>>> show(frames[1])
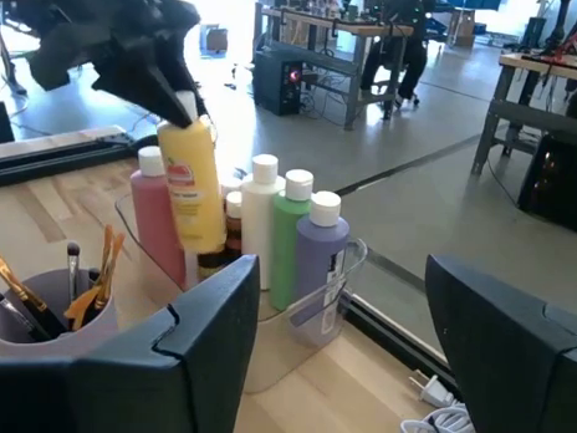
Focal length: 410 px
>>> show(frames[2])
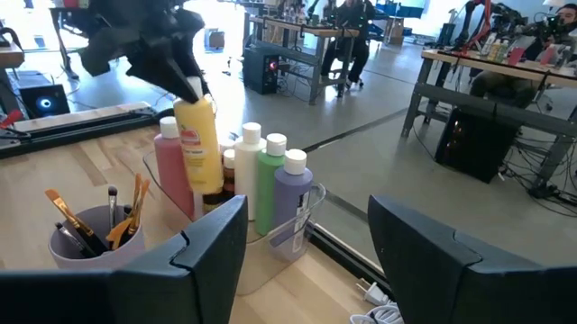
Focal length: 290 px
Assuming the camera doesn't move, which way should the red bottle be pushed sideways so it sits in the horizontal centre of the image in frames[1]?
Right
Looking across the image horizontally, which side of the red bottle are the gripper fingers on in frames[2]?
Right
